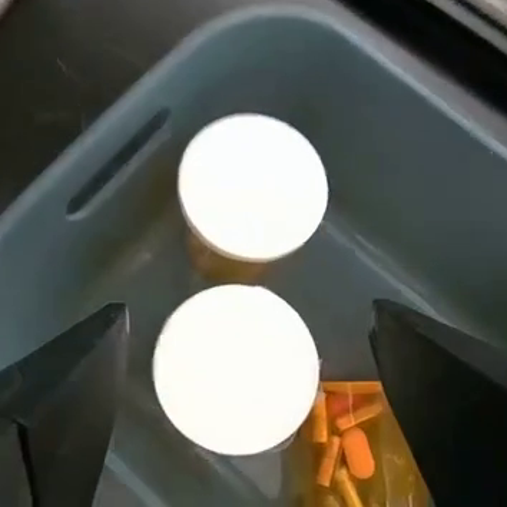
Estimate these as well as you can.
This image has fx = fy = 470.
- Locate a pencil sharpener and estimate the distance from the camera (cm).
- not visible
